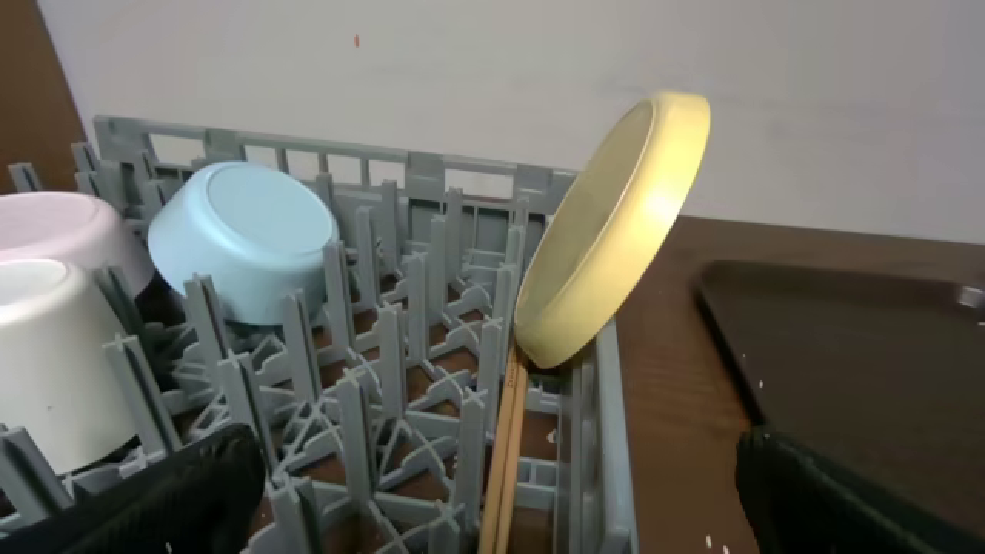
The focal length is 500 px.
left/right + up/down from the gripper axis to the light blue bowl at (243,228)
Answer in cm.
left 15.4 cm, down 3.5 cm

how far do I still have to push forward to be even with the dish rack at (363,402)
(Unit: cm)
approximately 9.8 cm

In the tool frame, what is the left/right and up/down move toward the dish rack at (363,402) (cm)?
left 5.6 cm, down 7.0 cm

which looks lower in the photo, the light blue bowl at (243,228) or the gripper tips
the gripper tips

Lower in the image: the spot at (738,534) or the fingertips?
the spot at (738,534)

